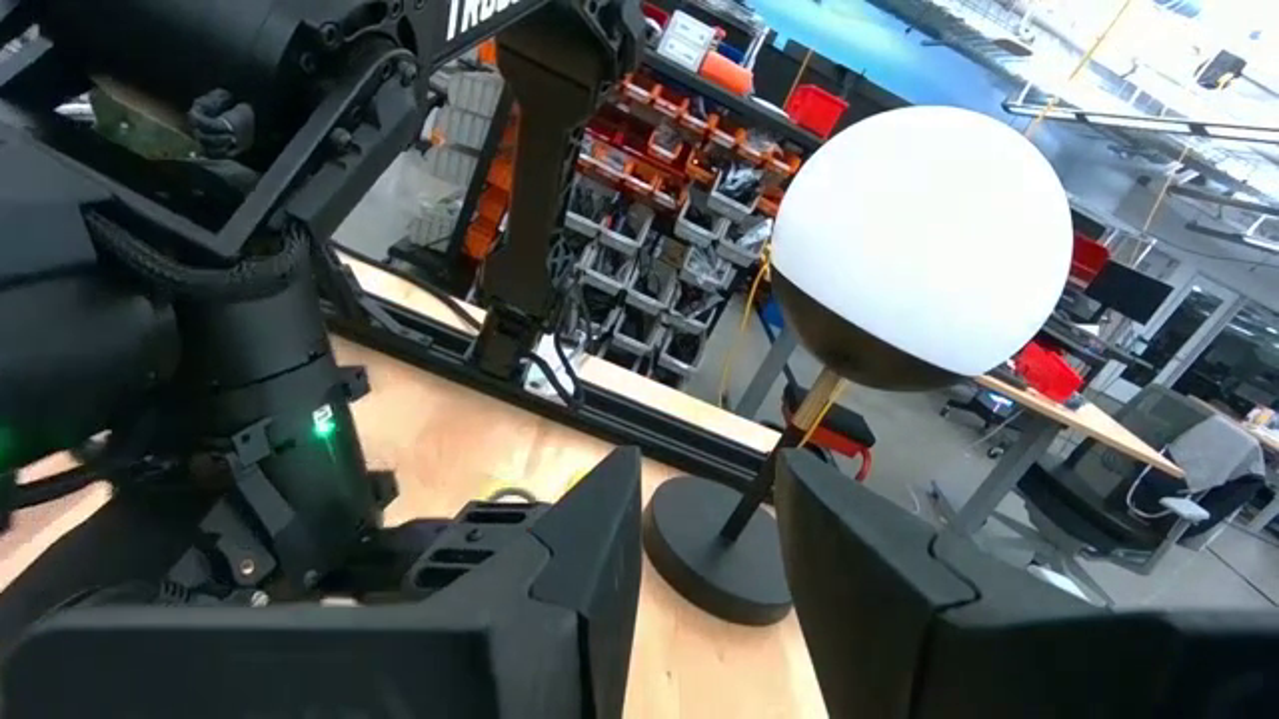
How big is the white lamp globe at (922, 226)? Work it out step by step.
Actual size ≈ 18.5 cm
Edges: (922, 106), (922, 388)
Size in pixels = 388 − 106 = 282 px
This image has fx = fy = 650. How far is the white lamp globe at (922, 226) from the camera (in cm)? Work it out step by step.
Distance from the camera = focal length × actual size ÷ size in pixels = 650 × 18.5 ÷ 282 = 42.6 cm
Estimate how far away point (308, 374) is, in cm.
19.1
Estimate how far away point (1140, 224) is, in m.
4.666
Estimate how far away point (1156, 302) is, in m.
3.553
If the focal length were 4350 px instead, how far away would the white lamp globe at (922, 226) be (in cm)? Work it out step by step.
Distance from the camera = focal length × actual size ÷ size in pixels = 4350 × 18.5 ÷ 282 = 285.4 cm
